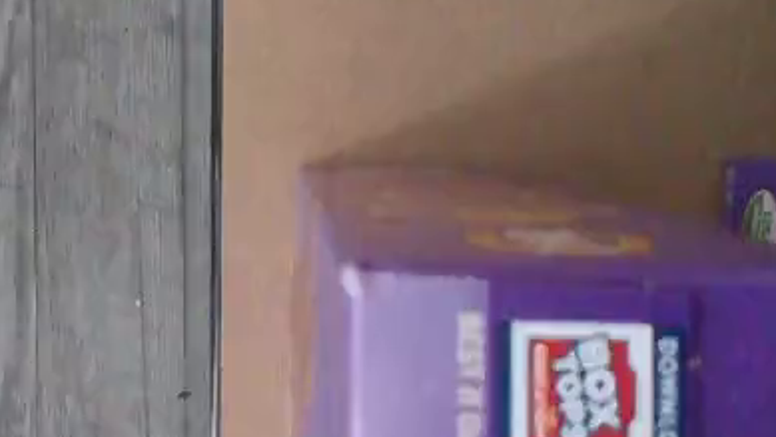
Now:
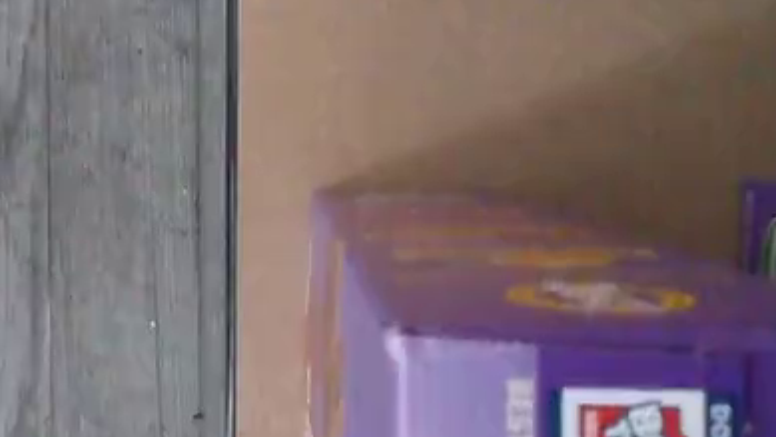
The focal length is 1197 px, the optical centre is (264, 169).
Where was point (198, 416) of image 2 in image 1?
[183, 394]
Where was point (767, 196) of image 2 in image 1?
[751, 172]
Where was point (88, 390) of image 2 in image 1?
[74, 368]
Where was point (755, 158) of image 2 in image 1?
[739, 135]
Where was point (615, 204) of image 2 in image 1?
[600, 181]
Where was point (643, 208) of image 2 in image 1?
[628, 185]
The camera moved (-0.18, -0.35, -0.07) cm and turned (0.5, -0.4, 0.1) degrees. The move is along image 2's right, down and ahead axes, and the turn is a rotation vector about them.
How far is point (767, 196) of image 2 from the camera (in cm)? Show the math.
In image 1: (751, 172)
Lens distortion: small
Without the rotation = (751, 172) rotated by (-0.5, 0.4, -0.1) degrees = (761, 182)
Shift in y = 182 - 196 = -14 px
Pixels from centre = 182 - 169 = 13 px
Depth = (focal length · move down - pixels from centre · move ahead) / shift = (1197 · (-0.35) - 13 · (-0.07)) / (-14) = (-418.95 - (-0.91)) / (-14) = -418.04 / (-14) = 29.9 cm
